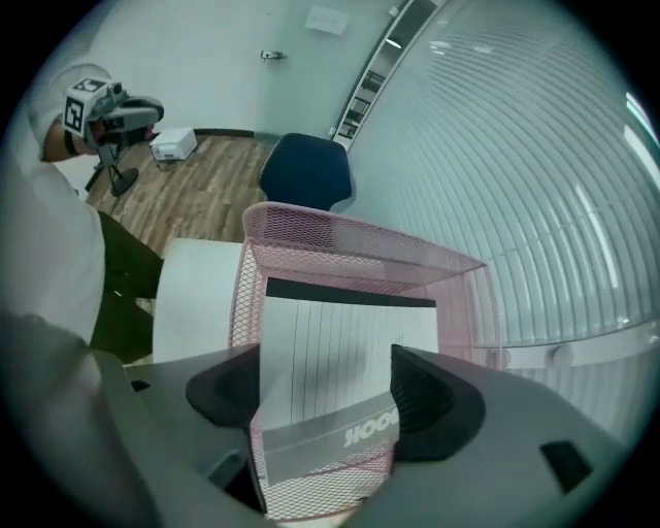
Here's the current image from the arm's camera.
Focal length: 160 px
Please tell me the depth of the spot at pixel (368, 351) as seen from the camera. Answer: Close to 12.3 cm.
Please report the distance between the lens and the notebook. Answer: Maybe 12.2 cm.
